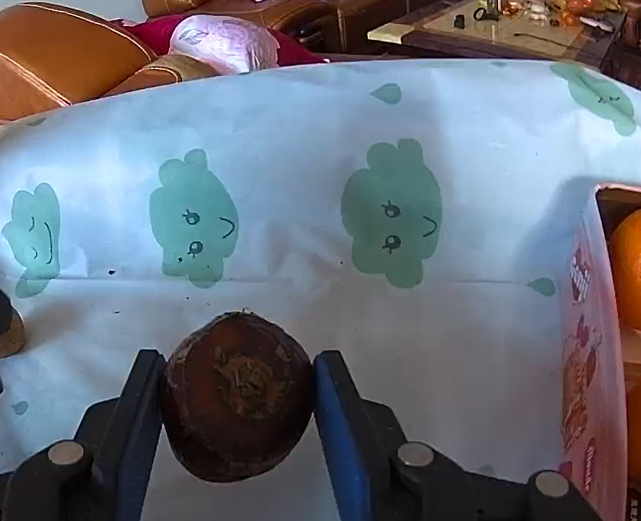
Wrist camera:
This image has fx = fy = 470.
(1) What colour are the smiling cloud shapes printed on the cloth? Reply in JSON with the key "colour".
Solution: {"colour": "green"}
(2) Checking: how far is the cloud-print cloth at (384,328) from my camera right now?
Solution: 0.183 metres
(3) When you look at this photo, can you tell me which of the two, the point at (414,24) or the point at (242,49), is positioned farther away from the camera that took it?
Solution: The point at (414,24)
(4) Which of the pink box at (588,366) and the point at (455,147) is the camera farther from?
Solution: The point at (455,147)
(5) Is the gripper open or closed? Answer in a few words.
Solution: Partly open, around a brown object
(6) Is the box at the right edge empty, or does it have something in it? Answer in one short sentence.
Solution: It has something orange in it.
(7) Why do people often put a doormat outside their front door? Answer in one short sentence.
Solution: It lets people wipe dirt off their shoes before going inside.
